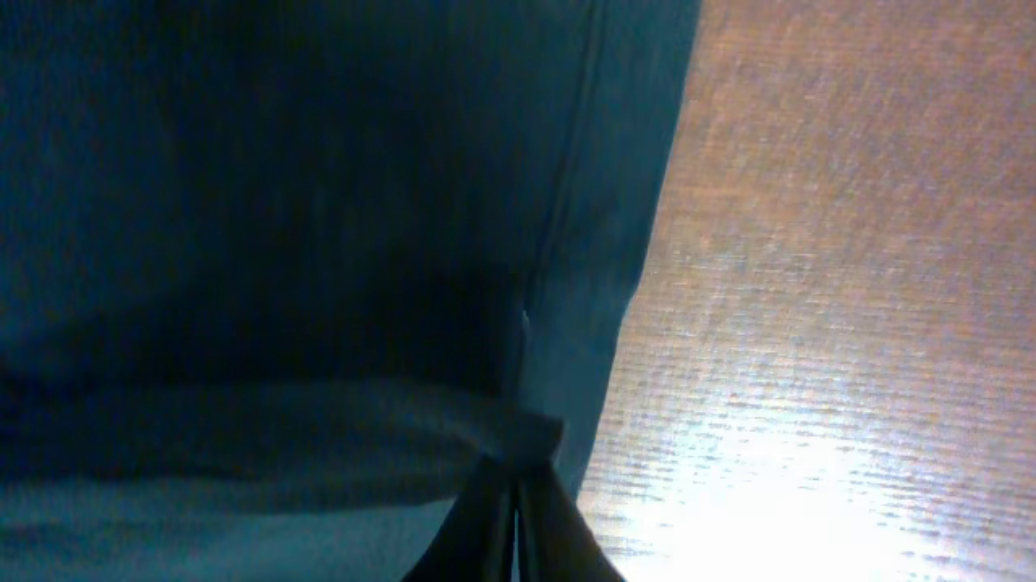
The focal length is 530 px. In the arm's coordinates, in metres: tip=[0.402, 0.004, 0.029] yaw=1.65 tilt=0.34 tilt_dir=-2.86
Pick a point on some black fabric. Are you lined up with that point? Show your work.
Black fabric: at (329, 186)
Spot straight below the gripper: (523, 418)
Offset right in the image ≈ -0.047 m
Offset up in the image ≈ 0.056 m
Image right, in the arm's axes = (cos(yaw), sin(yaw)) = (cos(1.65), sin(1.65)) = (-0.079, 0.997)
Image up, in the arm's axes = (-sin(yaw), cos(yaw)) = (-0.997, -0.079)
Move = offset right · image right + offset up · image up = -0.047 · (-0.079, 0.997) + 0.056 · (-0.997, -0.079) = (-0.052, -0.051) m
New position = tip + move = (0.402, 0.004) + (-0.052, -0.051) = (0.350, -0.047) m
Distance to move = √((-0.052)² + (-0.051)²) = 0.073 m
Lined up (within 0.02 m)? 0.073 ≥ 0.02, so no
